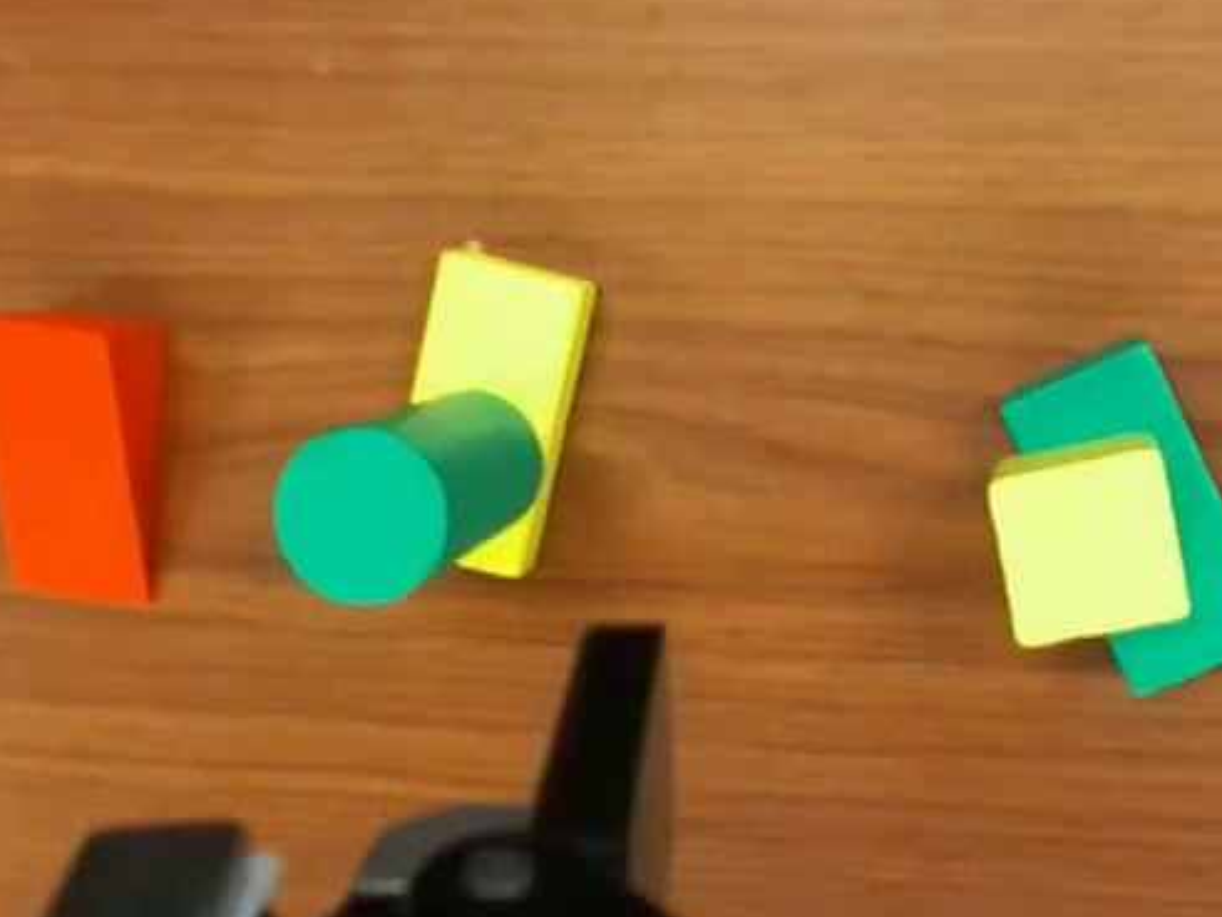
Which of the bright yellow cube @ (x=1079, y=500) or the green cylinder @ (x=418, y=483) would a right-to-left scan of the image pass over first?
[A] the bright yellow cube
[B] the green cylinder
A
Moving sideways, through which edge could the green cylinder @ (x=418, y=483) leave the frame only after the longer trip: right or left?
[A] right
[B] left
A
If the photo were rotated a quarter turn counterclockwise, would the green block @ (x=1113, y=396) end up nearer the top or bottom?
[A] bottom
[B] top
B
